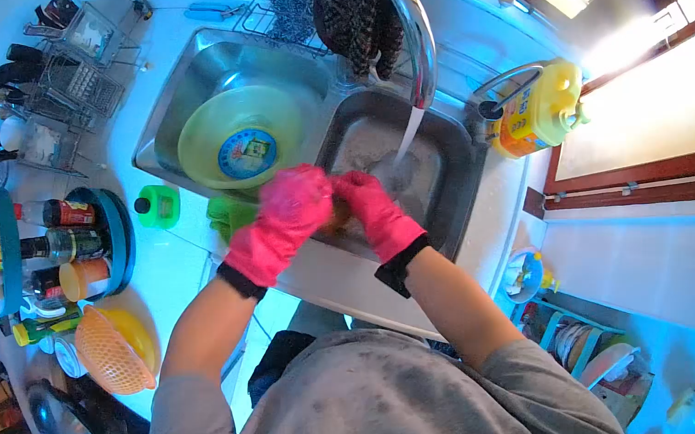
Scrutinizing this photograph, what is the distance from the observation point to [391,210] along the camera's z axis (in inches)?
15.76

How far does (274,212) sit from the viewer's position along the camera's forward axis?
34.6 cm

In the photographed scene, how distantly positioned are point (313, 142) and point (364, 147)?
168 mm

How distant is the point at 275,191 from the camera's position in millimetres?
350

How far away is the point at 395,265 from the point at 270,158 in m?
0.44

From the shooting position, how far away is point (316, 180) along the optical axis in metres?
0.36

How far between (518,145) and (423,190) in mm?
298

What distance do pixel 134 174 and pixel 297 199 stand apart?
43.3cm

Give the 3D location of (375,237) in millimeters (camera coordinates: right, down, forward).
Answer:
(40, 29, 397)

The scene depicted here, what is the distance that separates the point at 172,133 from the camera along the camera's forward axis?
558mm

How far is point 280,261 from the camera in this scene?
0.34 metres

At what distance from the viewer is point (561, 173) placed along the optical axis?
1.26 meters

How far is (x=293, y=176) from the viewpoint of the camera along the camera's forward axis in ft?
1.15

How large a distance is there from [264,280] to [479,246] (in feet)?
1.31

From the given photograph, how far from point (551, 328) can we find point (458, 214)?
980 mm

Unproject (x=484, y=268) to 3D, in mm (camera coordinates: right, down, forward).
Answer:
(270, 102, 505)

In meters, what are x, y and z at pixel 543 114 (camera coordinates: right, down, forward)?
(0.299, -0.153, 0.332)

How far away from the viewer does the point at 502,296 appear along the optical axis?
1.08m
